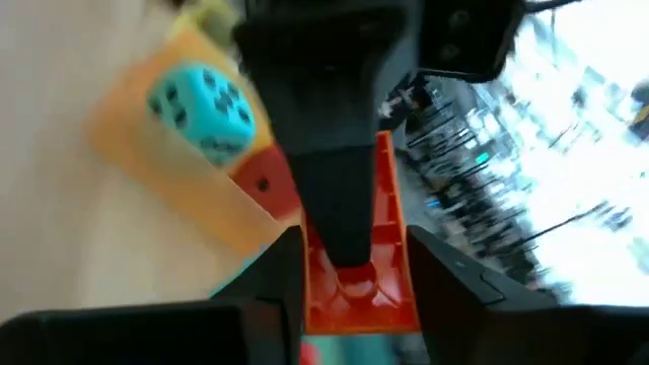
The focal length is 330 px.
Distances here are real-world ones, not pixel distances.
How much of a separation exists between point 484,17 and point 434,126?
16.189ft

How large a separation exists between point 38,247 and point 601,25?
171.37 inches

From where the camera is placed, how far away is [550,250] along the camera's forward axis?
11.224 feet

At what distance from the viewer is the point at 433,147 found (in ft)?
15.527

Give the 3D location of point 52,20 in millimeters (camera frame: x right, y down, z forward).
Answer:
(-248, -149, 296)

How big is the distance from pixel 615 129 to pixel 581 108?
37.2 centimetres

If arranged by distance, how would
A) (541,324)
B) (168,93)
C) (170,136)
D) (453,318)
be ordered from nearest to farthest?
1. (541,324)
2. (453,318)
3. (170,136)
4. (168,93)

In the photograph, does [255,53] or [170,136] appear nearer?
[255,53]

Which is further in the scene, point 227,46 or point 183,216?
point 227,46

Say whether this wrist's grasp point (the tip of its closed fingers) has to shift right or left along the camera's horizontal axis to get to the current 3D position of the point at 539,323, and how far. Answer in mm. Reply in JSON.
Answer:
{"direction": "right", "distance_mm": 20}

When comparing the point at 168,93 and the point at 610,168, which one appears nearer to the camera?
the point at 168,93

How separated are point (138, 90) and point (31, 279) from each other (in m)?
0.188

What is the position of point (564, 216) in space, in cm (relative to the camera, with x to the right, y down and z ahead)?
(250.3, 33.2, 343.0)

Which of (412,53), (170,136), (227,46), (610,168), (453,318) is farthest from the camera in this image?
(610,168)

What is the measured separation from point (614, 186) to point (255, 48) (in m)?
4.163

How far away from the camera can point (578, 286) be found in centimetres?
317.5

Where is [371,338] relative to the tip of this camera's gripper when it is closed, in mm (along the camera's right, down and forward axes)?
(42, 159, 271)

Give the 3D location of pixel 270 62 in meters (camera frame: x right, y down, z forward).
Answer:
(-0.018, -0.040, 0.107)

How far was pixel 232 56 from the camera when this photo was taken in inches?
20.35

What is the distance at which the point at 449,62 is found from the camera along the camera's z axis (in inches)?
6.41

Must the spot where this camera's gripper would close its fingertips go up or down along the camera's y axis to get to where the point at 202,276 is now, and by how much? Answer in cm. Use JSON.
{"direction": "down", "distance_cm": 6.2}

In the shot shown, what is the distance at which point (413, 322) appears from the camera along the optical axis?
0.302 feet

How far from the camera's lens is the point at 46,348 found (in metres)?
0.036

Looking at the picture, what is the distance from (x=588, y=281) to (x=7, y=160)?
13.499 ft

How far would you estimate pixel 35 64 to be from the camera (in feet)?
0.852

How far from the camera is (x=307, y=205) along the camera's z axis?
98 millimetres

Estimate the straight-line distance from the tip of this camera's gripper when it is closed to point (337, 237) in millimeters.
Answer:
15
